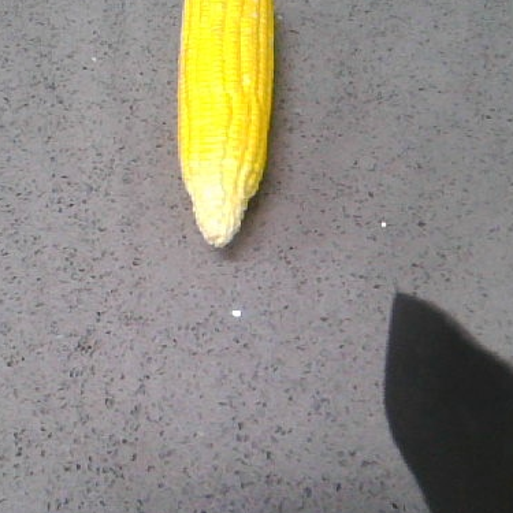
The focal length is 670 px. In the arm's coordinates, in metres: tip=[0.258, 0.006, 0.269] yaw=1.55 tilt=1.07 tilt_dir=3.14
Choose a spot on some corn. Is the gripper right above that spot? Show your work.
Corn: at (226, 45)
Where the gripper would land: below the image
Error right in the image ≈ 0.024 m
Error up in the image ≈ 0.224 m
Image right, in the arm's axes = (cos(yaw), sin(yaw)) = (cos(1.55), sin(1.55)) = (0.021, 1.000)
Image up, in the arm's axes = (-sin(yaw), cos(yaw)) = (-1.000, 0.021)
Move = error right × image right + error up × image up = 0.024 × (0.021, 1.000) + 0.224 × (-1.000, 0.021) = (-0.223, 0.029) m
Target = tip + move = (0.258, 0.006) + (-0.223, 0.029) = (0.035, 0.035) m
Length of the move = √((-0.223)² + 0.029²) = 0.225 m
Lined up (within 0.02 m)? 0.225 ≥ 0.02, so no
